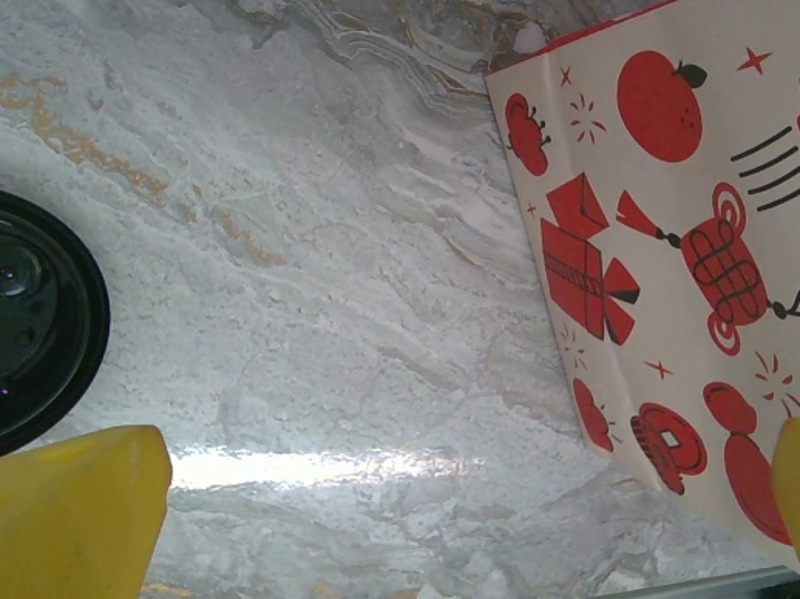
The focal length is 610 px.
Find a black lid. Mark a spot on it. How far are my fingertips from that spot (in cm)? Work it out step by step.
Where the fingertips would meet: pixel (467, 457), depth: about 9.3 cm
Black lid: pixel (34, 320), depth: about 21.0 cm
Forward = object depth - fingertip depth = 21.0 - 9.3 = 11.7 cm
Right of the fingertips: about -15.0 cm
Down from the fingertips: about -0.3 cm
Total distance = sqrt(forward^2 + right^2 + down^2) = sqrt(11.7^2 + (-15.0)^2 + (-0.3)^2) = 19.0 cm
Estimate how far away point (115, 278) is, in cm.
22.7
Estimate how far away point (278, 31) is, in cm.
25.0
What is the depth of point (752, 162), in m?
0.173
